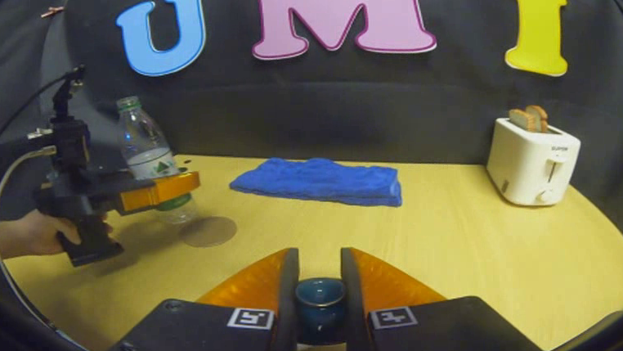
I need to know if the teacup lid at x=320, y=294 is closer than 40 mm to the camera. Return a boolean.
False
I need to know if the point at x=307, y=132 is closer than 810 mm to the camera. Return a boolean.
True
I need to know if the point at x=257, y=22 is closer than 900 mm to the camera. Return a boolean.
True
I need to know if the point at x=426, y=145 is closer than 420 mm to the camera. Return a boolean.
False
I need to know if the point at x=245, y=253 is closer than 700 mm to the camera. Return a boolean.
True
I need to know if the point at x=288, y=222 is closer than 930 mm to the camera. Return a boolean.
True
